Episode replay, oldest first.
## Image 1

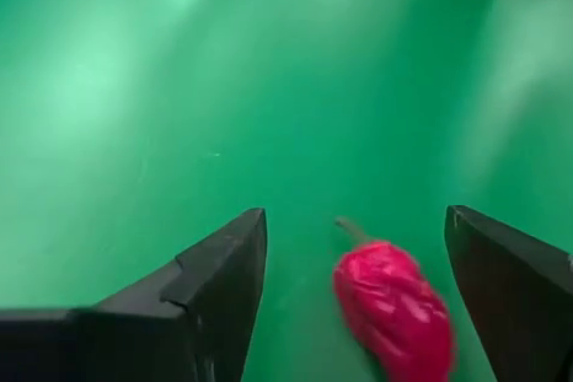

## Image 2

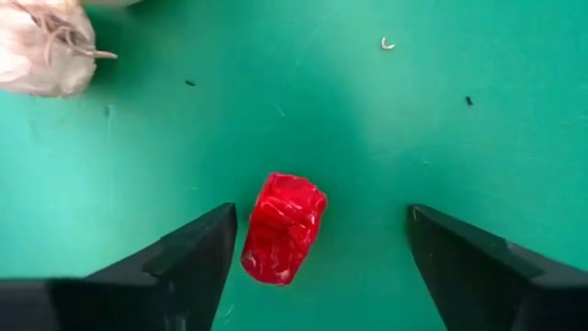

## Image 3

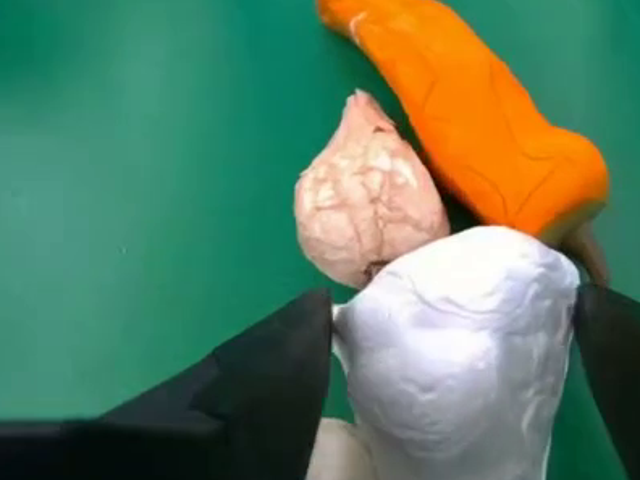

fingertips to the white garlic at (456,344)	0.8in
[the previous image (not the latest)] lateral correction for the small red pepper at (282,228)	left
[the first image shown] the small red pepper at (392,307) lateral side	right
